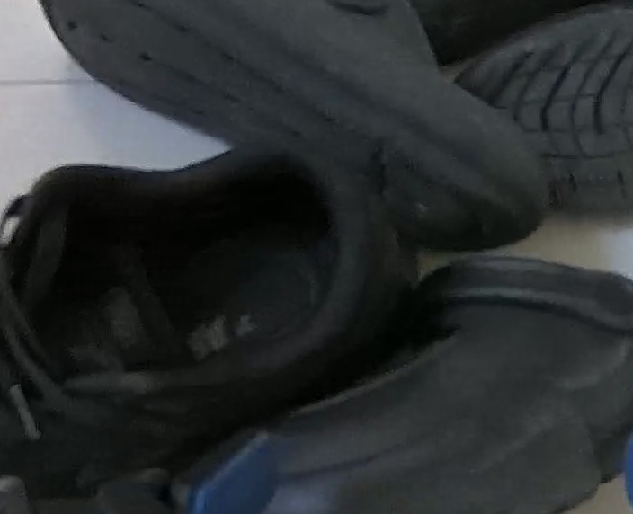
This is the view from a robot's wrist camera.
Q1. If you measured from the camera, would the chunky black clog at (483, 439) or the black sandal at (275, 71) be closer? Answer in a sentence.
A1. Looking at the chunky black clog at (483, 439) and the black sandal at (275, 71), the camera sits closer to the chunky black clog.

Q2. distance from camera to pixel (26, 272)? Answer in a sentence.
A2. The camera depth at pixel (26, 272) is 8.5 inches.

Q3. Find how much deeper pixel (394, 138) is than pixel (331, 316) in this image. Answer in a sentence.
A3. Along the optical axis, pixel (394, 138) lies beyond pixel (331, 316) by 1.4 inches.

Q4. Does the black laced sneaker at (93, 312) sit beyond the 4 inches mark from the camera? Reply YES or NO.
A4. YES

